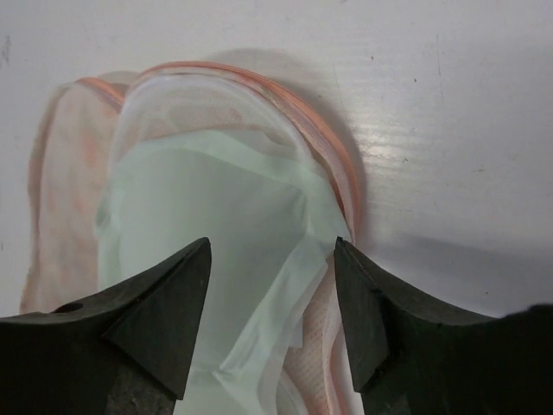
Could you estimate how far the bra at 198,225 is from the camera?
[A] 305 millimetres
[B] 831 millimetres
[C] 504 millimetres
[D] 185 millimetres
D
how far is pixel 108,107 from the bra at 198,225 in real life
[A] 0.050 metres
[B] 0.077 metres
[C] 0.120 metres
C
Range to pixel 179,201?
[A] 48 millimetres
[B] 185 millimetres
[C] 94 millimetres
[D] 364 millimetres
B
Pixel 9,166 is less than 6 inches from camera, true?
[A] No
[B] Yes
A
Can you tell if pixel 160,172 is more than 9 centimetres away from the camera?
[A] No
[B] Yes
B
